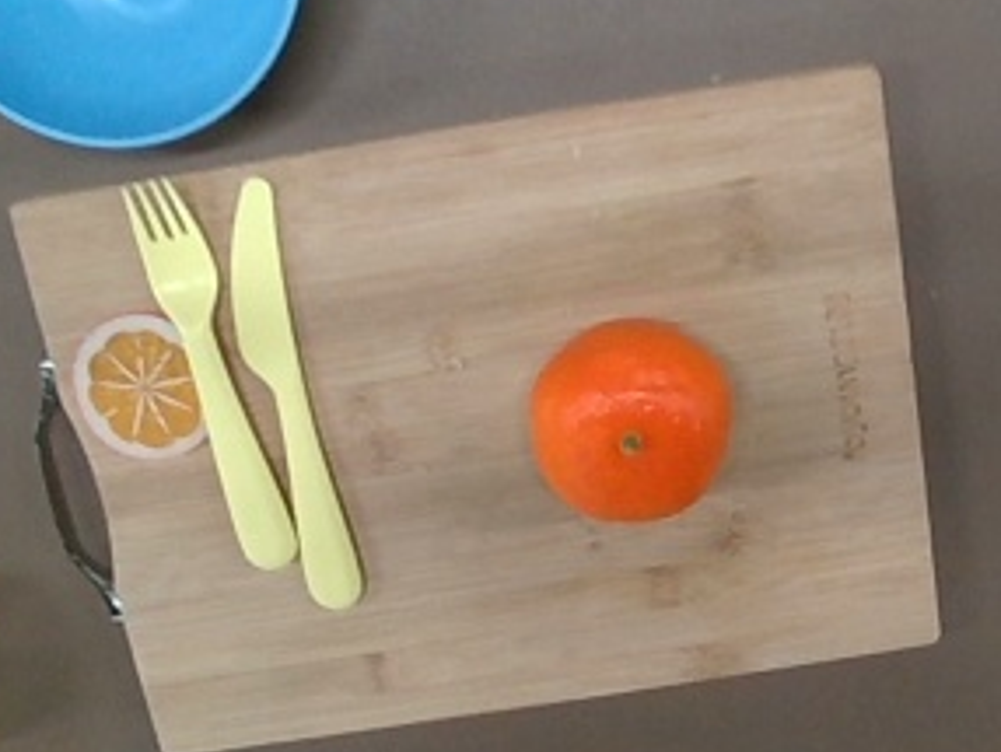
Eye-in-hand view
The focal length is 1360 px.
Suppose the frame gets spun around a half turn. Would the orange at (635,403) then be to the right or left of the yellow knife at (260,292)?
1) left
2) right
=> 1
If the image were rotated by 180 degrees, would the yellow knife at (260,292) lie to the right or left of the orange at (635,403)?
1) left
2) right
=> 2
